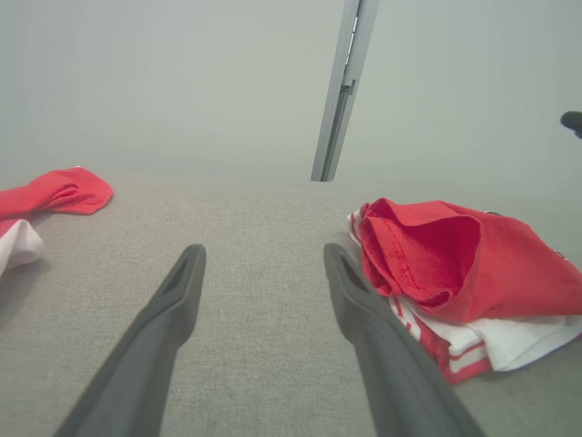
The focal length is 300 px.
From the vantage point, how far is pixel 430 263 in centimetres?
26.0

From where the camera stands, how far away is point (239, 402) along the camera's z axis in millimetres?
172

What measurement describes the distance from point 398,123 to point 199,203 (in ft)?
2.086

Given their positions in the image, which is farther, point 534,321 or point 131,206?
point 131,206

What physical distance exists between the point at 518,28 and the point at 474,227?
77.1 centimetres

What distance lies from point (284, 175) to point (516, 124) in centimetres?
65.5

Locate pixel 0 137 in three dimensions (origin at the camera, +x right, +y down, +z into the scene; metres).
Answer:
(-0.693, -0.196, 0.651)

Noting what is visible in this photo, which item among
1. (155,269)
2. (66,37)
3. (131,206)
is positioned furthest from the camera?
(66,37)

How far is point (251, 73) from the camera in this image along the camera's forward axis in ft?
2.245

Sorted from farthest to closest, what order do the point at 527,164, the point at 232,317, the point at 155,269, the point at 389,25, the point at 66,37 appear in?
the point at 527,164
the point at 389,25
the point at 66,37
the point at 155,269
the point at 232,317

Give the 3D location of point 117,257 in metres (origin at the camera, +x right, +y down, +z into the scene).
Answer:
(-0.157, 0.035, 0.257)

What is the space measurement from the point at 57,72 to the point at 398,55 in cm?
77.0

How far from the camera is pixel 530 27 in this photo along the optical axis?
732mm

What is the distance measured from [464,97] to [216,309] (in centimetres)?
85.2

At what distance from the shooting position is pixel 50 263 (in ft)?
0.783

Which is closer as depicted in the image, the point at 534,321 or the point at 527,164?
the point at 534,321

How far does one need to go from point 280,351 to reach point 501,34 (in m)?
0.902

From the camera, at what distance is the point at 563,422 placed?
0.643ft

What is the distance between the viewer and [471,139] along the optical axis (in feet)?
2.832

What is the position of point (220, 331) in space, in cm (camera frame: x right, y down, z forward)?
(-5.0, 8.1, 20.7)

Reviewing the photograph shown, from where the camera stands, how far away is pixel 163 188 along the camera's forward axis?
1.303 ft

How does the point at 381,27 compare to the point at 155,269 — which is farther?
the point at 381,27

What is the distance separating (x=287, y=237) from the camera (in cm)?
31.8
